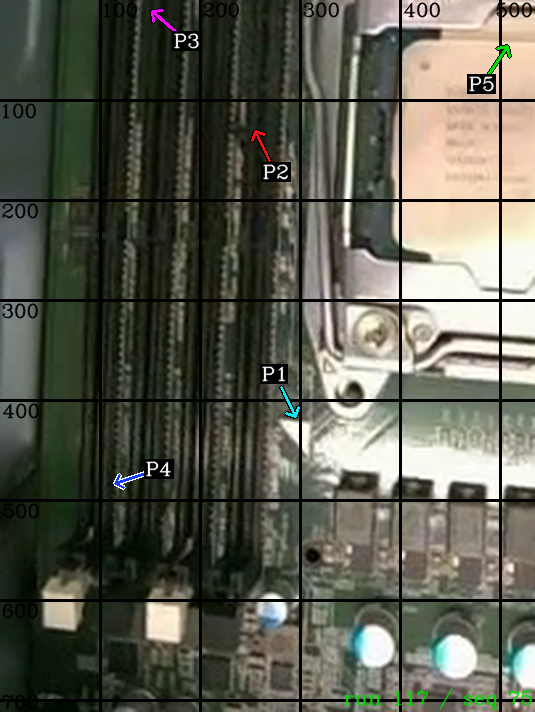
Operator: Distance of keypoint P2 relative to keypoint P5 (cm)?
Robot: 4.9 centimetres
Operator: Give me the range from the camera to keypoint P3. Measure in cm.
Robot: 19.6 centimetres
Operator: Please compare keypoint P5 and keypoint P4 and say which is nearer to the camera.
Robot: keypoint P5
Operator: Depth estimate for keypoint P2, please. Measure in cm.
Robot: 19.6 centimetres
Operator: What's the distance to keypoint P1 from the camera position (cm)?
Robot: 20.5 centimetres
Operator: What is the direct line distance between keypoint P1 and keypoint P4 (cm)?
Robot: 3.9 centimetres
